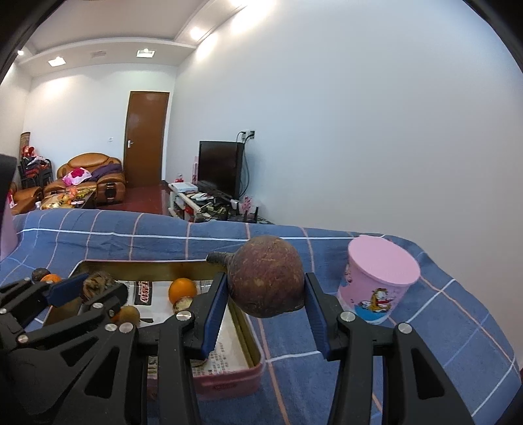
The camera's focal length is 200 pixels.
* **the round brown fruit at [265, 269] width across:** 0.04 metres
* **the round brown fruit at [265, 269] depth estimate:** 0.10 metres
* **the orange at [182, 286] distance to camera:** 0.20 metres
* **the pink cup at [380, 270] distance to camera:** 0.19 metres
